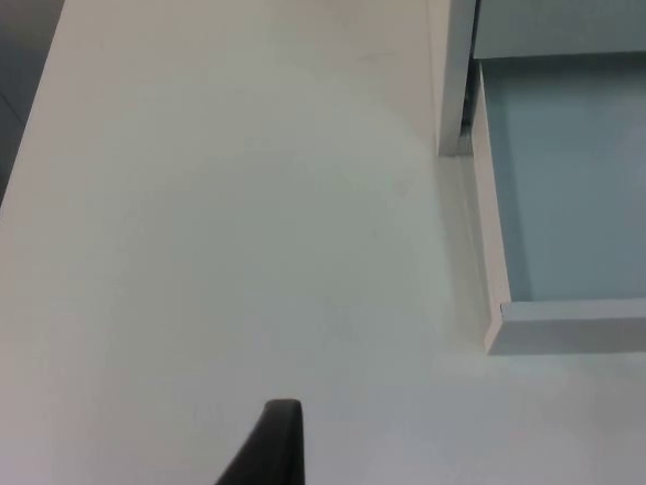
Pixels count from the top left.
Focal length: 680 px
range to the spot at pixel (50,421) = 45 cm.
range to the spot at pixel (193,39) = 64 cm.
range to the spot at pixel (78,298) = 50 cm.
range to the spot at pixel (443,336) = 45 cm.
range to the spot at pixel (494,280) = 44 cm.
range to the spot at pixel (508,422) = 42 cm.
